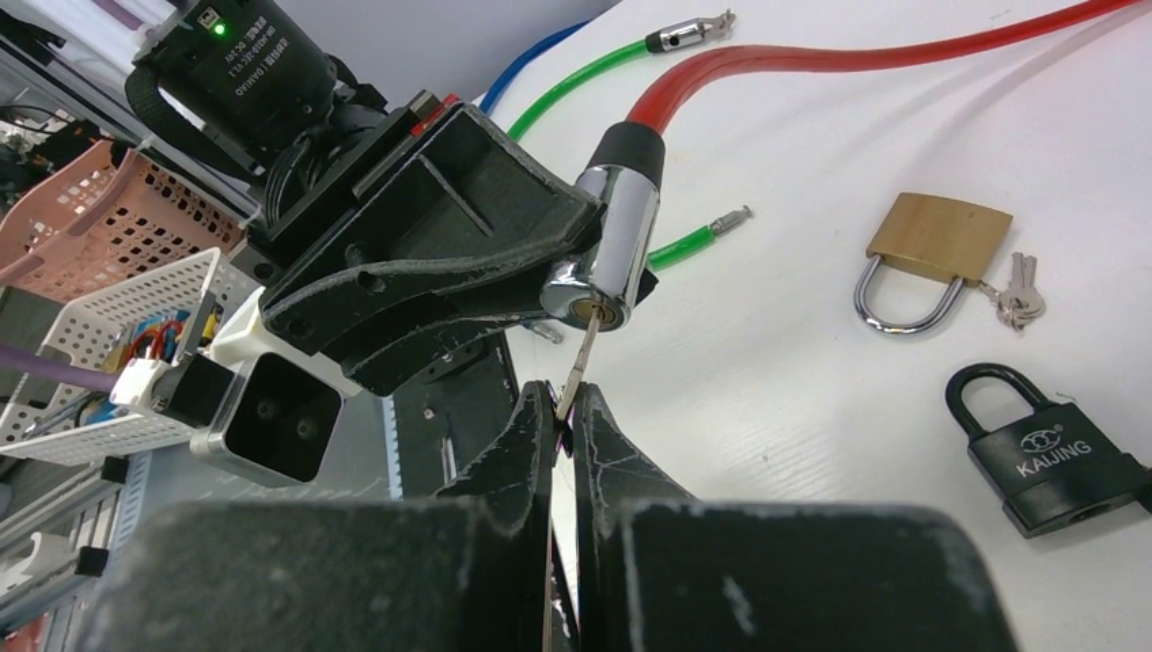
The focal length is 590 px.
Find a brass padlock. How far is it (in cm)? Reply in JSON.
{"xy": [938, 241], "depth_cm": 36.6}
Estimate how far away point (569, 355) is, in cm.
47.6
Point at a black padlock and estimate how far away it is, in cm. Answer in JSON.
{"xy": [1061, 476], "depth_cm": 27.5}
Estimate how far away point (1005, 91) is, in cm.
40.9
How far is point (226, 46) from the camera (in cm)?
21.7
